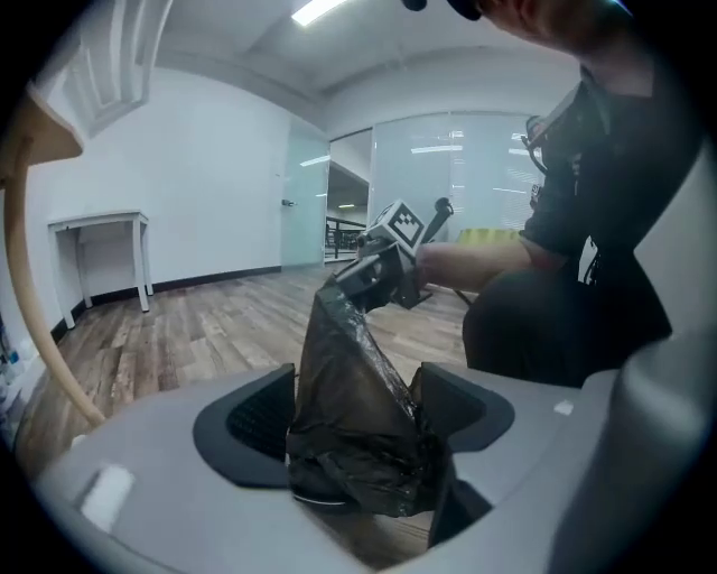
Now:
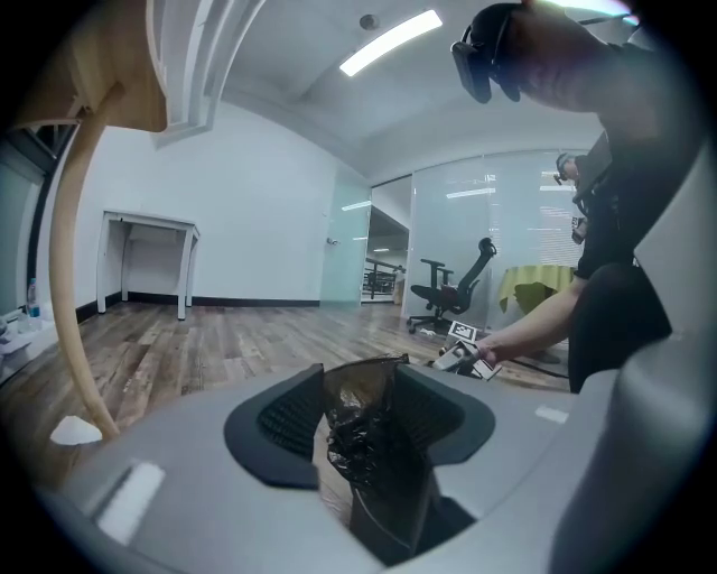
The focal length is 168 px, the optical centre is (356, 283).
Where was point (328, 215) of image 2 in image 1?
[283, 175]
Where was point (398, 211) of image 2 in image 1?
[359, 164]
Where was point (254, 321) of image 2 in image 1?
[215, 297]
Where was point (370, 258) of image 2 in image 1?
[331, 216]
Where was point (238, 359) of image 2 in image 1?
[202, 339]
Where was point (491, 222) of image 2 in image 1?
[453, 181]
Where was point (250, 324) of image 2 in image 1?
[211, 301]
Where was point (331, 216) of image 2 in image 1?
[285, 175]
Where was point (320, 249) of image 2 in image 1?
[277, 212]
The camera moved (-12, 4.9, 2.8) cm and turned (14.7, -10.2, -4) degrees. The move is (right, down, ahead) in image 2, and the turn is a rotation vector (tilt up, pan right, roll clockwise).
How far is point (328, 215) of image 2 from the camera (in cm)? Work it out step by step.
In image 1: (283, 175)
Lens distortion: too large to triangulate
Depth by eye ≈ 253.5 cm
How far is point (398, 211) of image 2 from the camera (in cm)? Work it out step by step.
In image 1: (359, 164)
Lens distortion: too large to triangulate
Depth by eye ≈ 394.9 cm
